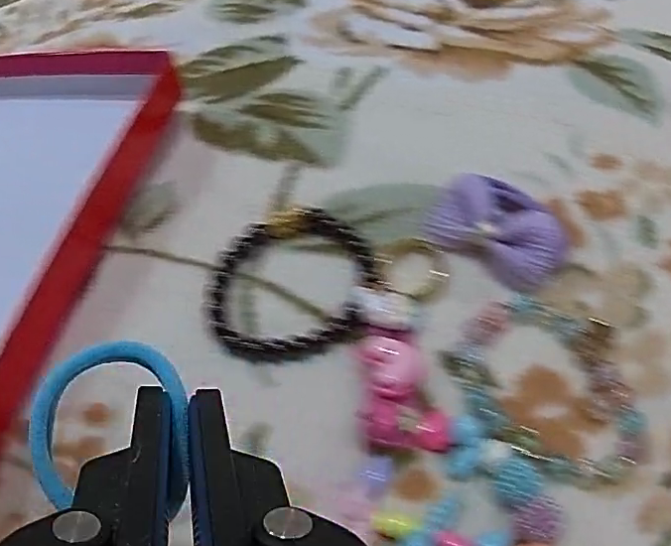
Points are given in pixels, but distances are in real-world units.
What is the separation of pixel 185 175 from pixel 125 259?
0.169 feet

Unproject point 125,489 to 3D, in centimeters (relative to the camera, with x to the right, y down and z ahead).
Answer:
(-3.1, 3.4, 8.6)

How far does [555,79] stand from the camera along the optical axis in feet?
0.851

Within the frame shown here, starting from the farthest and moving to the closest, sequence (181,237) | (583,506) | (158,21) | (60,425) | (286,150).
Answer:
(158,21)
(286,150)
(181,237)
(60,425)
(583,506)

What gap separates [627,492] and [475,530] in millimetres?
47

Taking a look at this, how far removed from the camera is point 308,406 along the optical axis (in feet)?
0.623

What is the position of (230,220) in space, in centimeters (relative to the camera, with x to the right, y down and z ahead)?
(-4.2, -2.1, 24.6)

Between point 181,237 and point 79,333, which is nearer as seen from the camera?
point 79,333

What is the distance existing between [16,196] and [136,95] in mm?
81

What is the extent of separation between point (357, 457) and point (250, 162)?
5.64 inches

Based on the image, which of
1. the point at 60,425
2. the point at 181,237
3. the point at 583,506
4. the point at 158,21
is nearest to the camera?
the point at 583,506

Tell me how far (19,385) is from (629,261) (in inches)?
8.78

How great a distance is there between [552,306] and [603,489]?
0.216ft

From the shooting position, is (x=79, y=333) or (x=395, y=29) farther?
(x=395, y=29)

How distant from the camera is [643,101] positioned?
244 millimetres

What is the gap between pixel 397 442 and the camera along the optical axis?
172 millimetres

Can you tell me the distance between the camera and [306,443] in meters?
0.181

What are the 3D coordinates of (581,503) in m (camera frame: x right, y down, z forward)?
(0.074, 0.064, 0.157)

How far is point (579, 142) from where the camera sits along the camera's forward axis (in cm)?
23.8

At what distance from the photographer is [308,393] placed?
7.58 inches

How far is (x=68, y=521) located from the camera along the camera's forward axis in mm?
72

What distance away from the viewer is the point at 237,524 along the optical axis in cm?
8.1

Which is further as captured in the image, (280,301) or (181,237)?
(181,237)
